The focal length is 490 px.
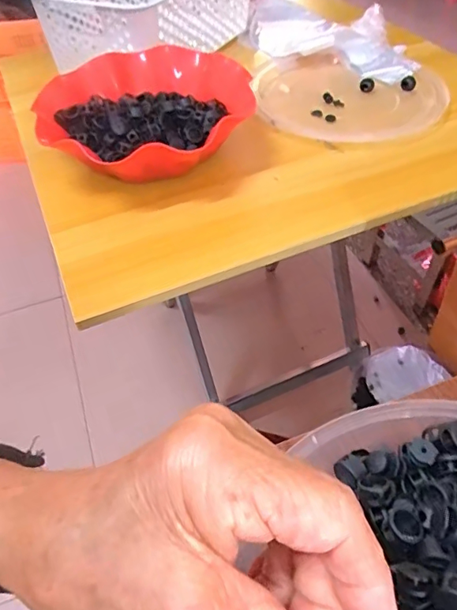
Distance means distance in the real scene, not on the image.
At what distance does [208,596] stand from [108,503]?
37 mm

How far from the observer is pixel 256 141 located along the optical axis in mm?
545

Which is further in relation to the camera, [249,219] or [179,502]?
[249,219]

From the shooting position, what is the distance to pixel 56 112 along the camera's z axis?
1.630 feet

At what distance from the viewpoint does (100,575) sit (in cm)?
13.8

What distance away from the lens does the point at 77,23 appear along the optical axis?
71.0 centimetres

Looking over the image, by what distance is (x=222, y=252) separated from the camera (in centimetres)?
44.2

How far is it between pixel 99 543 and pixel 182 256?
0.32m

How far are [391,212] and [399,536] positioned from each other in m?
0.31

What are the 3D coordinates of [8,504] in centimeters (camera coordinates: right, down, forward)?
(-7.5, 6.7, 16.6)

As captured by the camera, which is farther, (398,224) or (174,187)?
(398,224)

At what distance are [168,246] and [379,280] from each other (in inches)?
33.51

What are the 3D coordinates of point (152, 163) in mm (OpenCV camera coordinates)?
(-72, -134, 457)

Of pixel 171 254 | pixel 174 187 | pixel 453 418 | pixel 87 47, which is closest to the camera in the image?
pixel 453 418

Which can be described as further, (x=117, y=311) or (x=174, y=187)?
(x=174, y=187)

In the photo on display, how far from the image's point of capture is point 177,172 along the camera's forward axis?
494 millimetres

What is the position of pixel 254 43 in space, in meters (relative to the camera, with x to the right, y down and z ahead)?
(0.041, -0.415, 0.758)

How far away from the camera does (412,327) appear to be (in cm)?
106.3

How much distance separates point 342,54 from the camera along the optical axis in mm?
653

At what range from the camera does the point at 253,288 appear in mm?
1174

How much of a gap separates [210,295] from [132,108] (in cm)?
69.8

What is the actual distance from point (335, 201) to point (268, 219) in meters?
0.07

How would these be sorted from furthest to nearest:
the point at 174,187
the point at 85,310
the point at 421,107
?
the point at 421,107 → the point at 174,187 → the point at 85,310
